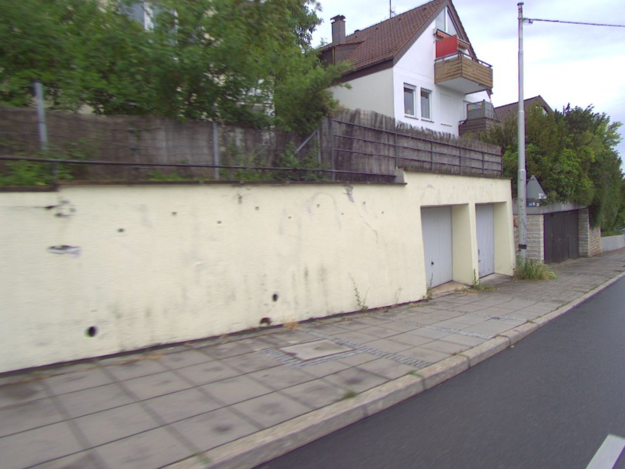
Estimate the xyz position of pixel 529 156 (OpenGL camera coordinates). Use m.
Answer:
(7.91, 2.74, -15.80)

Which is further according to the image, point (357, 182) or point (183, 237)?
point (357, 182)

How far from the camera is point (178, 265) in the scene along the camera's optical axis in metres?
5.10

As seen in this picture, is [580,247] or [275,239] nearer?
[275,239]

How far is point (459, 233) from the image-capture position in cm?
1142

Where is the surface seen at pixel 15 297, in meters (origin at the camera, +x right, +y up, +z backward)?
(-2.72, -0.55, -4.01)

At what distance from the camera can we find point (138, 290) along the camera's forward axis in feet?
15.7

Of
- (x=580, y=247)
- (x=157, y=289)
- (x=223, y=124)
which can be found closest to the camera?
(x=157, y=289)

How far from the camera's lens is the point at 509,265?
44.8ft

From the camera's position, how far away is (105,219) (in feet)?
14.9

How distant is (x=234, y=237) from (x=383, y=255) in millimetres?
3353

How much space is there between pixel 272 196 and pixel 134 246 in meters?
2.04

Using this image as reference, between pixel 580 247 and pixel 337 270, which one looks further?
pixel 580 247

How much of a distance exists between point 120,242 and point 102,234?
202 millimetres

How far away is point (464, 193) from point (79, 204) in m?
9.01

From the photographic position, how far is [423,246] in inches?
401

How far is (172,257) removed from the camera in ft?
16.6

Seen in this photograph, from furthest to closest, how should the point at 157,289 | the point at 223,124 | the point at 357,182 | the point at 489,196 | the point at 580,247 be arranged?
1. the point at 580,247
2. the point at 489,196
3. the point at 357,182
4. the point at 223,124
5. the point at 157,289

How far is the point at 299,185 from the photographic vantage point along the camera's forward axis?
6.47m

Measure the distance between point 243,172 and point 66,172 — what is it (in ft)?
7.30

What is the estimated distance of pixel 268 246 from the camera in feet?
19.8

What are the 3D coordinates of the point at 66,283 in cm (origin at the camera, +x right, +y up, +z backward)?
(-243, -46, -431)

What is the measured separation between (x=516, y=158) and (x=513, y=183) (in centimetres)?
114
